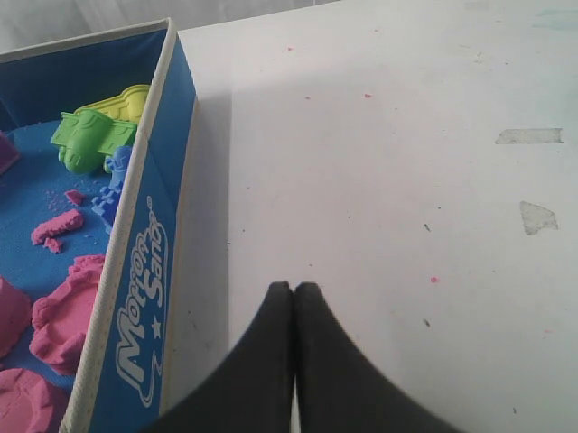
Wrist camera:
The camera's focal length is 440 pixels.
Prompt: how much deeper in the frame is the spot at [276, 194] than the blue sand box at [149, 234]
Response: about 7.1 cm

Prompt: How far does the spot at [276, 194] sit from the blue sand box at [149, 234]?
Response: about 11.2 cm

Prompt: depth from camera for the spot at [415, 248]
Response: about 30.5 cm

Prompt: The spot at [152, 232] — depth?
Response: about 30.1 cm

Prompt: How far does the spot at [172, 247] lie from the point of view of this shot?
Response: about 33.6 cm

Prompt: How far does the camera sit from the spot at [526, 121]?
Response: about 39.2 cm

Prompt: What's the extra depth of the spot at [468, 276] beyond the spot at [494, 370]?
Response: about 4.4 cm

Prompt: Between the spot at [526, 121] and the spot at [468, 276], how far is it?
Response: about 18.5 cm

